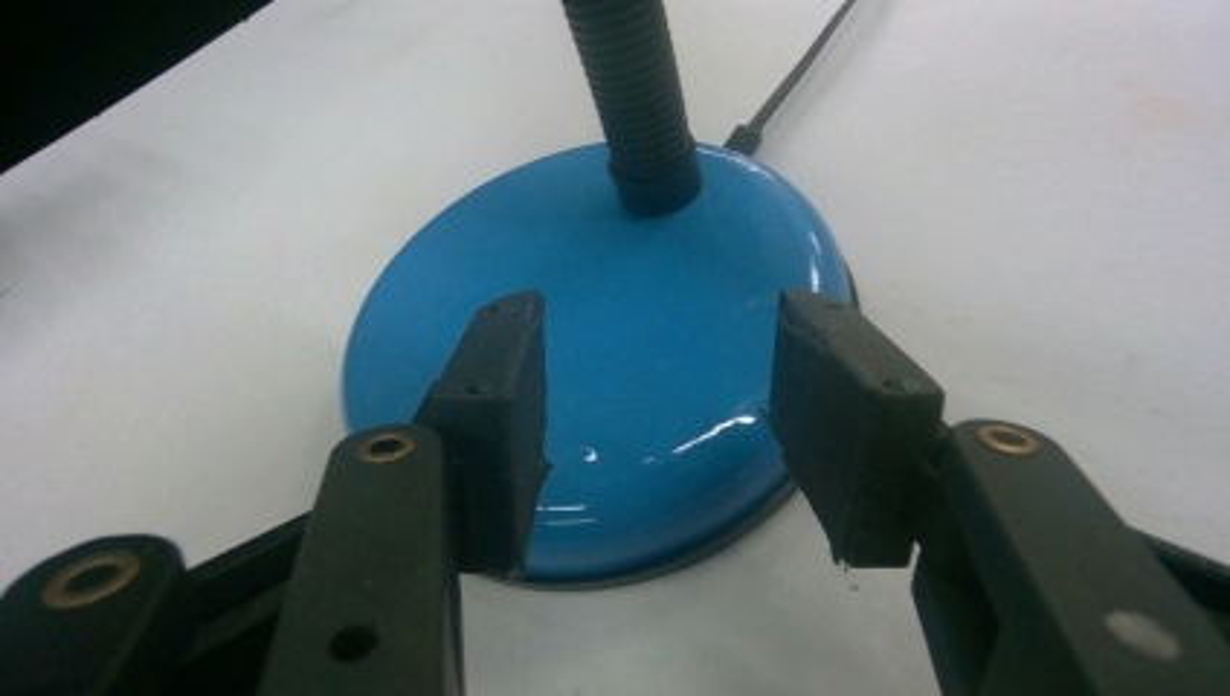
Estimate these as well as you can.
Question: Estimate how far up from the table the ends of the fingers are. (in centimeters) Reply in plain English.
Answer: I'd estimate 4.6 centimeters.

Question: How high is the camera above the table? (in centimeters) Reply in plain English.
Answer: It's 13.7 centimeters up.

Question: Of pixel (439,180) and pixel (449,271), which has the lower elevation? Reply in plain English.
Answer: Pixel (439,180) is lower.

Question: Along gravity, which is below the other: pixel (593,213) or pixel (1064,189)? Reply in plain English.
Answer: It's pixel (1064,189).

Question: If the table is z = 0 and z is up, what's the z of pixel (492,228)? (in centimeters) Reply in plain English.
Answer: It's 2.6 centimeters up.

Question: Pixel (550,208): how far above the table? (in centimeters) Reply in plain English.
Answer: It's 2.6 centimeters up.

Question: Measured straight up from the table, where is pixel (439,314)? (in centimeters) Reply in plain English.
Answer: Its height is 2.6 centimeters.

